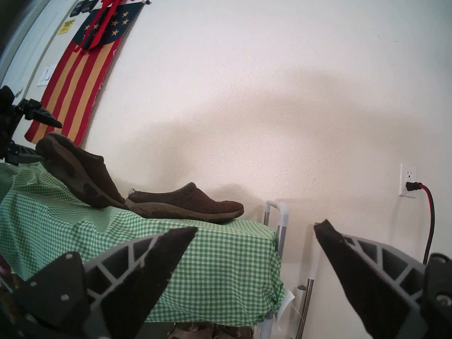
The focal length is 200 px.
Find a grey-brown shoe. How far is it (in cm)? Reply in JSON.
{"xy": [187, 202], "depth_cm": 40.1}
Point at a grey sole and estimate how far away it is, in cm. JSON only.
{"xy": [148, 209], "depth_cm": 36.6}
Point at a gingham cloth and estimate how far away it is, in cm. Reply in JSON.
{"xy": [225, 281], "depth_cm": 24.8}
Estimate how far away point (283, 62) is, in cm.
65.6
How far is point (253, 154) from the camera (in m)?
0.612
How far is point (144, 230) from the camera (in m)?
0.249
